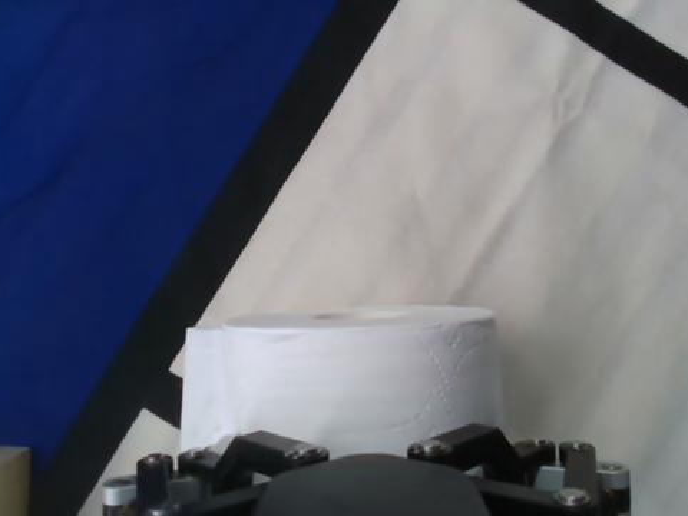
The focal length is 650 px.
depth of the point at (169, 265)	32.1cm
camera-to-point at (13, 40) distance	32.5cm
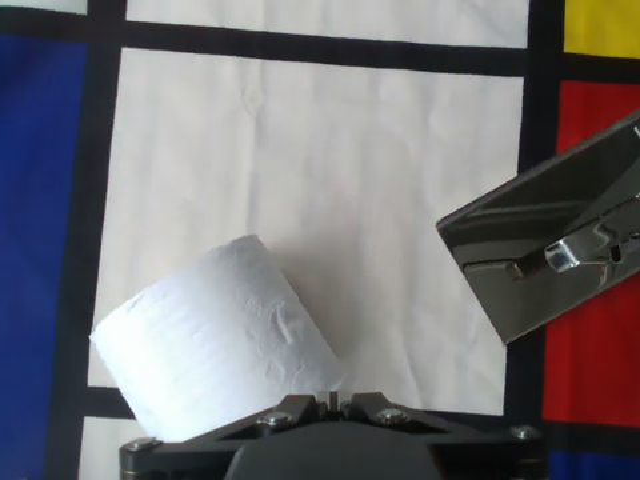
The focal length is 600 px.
depth of the point at (278, 276)	36.6cm
camera-to-point at (438, 338) distance	42.7cm
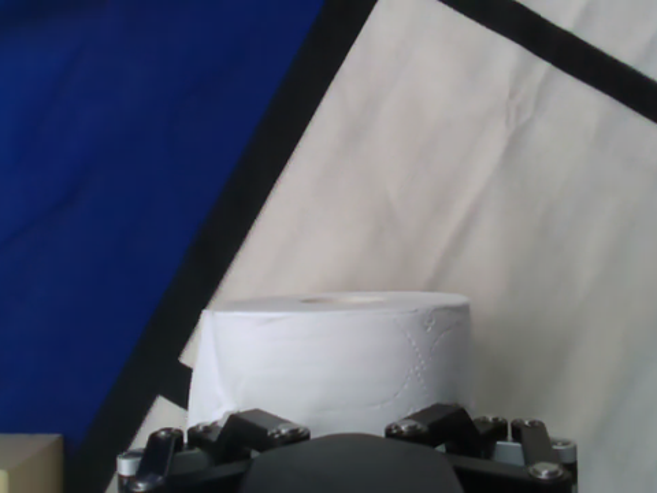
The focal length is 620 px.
depth of the point at (325, 191)	36.6cm
camera-to-point at (88, 45) distance	37.5cm
